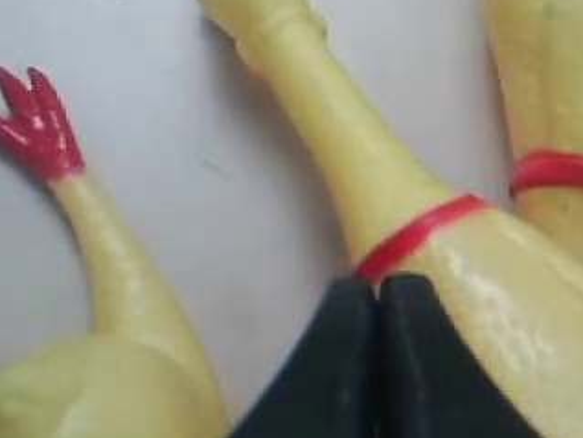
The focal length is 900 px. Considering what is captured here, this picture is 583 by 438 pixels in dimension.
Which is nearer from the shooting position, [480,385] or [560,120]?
[480,385]

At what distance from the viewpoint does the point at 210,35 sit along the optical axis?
359 mm

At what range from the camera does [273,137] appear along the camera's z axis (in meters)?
0.347

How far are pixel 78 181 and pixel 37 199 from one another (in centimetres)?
2.1

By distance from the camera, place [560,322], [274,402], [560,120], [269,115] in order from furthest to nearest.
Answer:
[269,115], [560,120], [560,322], [274,402]

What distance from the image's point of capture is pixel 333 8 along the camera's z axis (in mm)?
364

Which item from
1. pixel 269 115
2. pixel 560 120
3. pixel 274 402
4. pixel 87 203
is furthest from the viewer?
pixel 269 115

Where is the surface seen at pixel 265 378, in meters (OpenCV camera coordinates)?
(-0.008, 0.054, 0.322)

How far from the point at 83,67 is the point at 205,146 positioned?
0.057 meters

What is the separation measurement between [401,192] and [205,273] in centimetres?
10.2

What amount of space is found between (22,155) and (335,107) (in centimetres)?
12.1

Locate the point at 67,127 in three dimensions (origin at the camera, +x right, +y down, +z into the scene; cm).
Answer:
(-8.1, -3.3, 33.6)

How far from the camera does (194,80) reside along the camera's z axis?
1.158 feet

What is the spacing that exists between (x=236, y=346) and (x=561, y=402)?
5.47 inches

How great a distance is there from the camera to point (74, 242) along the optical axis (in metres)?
0.334

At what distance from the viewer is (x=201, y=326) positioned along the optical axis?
1.072 ft

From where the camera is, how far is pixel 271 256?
1.097ft

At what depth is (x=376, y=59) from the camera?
35.8cm

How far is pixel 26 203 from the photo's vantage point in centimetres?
33.8

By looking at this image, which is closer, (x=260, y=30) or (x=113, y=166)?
(x=260, y=30)

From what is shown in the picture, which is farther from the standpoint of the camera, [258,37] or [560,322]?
[258,37]

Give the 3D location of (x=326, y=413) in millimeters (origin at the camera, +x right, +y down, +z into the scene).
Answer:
(3, 17, 86)
